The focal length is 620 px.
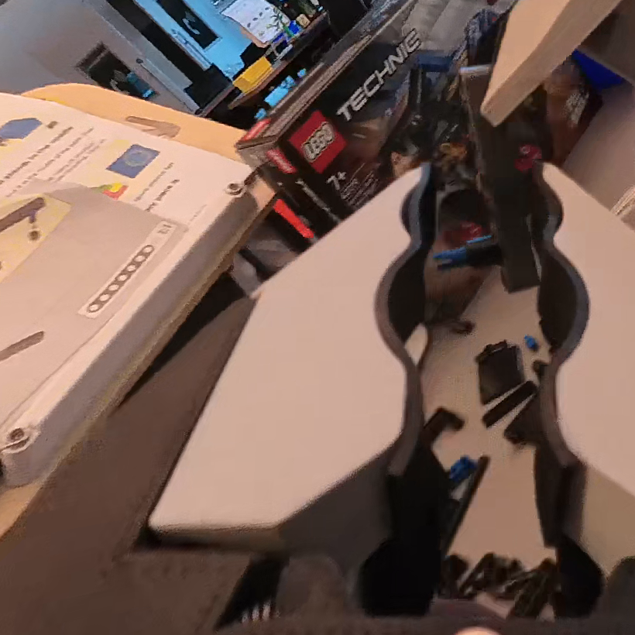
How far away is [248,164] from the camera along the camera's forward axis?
1.495 ft

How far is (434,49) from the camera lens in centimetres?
42.5

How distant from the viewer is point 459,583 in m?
0.31

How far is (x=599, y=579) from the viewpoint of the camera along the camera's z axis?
253 mm

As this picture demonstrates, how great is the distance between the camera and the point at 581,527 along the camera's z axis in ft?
0.23

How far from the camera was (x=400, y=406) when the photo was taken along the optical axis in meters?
0.08

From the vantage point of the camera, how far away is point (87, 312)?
0.41m

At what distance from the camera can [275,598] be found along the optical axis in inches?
2.76

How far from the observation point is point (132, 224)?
0.45 metres
